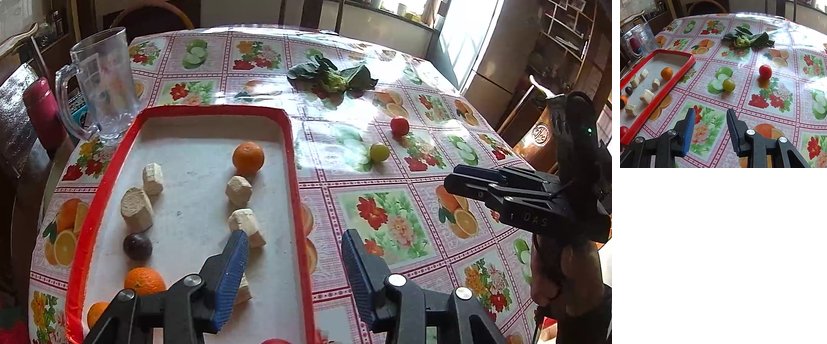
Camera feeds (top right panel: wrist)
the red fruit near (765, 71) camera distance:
24 centimeters
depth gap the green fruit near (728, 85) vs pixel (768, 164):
9 centimeters
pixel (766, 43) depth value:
32 centimeters
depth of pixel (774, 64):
28 centimeters
